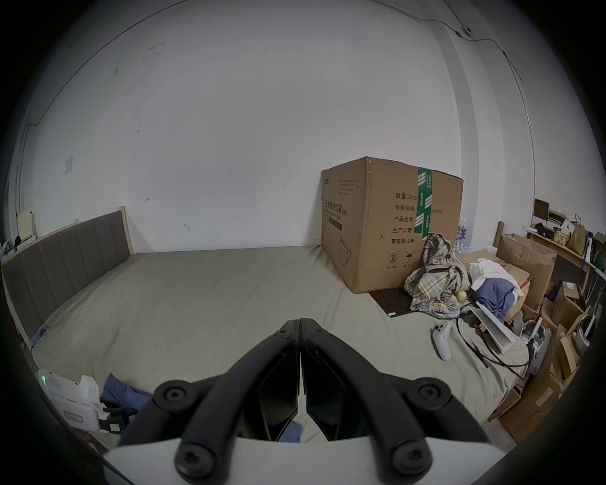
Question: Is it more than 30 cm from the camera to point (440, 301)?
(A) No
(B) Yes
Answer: (B)

